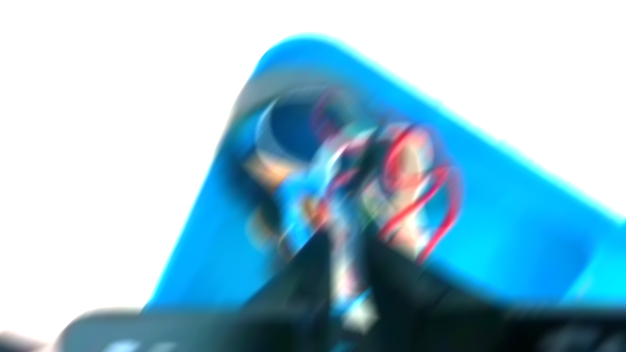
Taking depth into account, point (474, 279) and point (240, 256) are fifteen centimetres apart.
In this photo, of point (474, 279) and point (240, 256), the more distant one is point (474, 279).
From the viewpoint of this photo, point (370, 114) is sixteen centimetres away.
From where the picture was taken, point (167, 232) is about seventeen centimetres away.
